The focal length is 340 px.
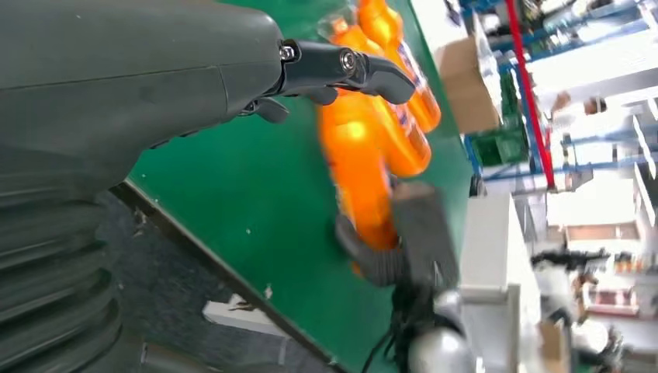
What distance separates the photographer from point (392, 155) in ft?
1.738

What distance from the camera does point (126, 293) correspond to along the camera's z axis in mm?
914

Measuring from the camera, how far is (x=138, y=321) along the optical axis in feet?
3.036
